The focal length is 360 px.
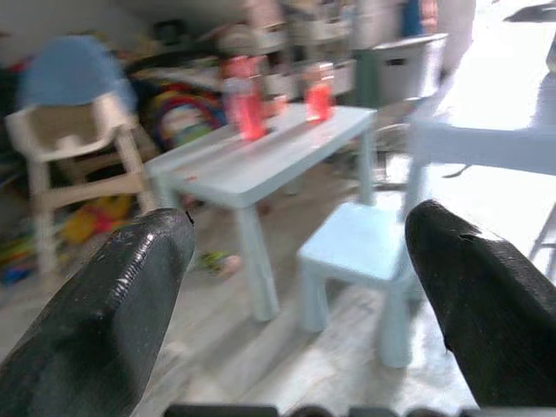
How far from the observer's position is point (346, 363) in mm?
947

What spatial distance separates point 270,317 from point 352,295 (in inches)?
10.70

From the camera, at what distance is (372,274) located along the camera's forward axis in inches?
33.17

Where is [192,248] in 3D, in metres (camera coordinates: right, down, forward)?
(-0.026, 0.012, 0.103)

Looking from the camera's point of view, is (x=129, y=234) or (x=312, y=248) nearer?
(x=129, y=234)

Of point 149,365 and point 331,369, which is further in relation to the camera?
point 331,369

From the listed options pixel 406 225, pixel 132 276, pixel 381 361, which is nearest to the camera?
pixel 132 276

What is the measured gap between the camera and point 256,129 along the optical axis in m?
1.228

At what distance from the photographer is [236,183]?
37.38 inches

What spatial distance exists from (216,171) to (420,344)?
75.0cm

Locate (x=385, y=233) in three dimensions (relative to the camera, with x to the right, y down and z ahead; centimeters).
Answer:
(28.1, 6.8, 95.5)

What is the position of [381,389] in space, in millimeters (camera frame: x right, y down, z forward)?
(250, 451, 876)

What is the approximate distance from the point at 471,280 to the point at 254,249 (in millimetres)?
926

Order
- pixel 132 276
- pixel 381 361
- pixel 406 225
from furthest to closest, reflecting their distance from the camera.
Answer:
pixel 381 361 → pixel 406 225 → pixel 132 276

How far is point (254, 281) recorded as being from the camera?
1.026 meters

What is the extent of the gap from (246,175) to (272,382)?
0.559m

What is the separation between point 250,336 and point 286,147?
59.2 centimetres

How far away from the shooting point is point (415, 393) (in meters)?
0.858

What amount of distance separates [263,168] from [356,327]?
1.766 feet

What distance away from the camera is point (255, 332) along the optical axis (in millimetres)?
1072

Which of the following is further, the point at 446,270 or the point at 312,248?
the point at 312,248

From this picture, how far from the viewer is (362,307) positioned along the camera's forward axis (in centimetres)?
109.8

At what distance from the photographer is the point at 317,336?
3.378ft
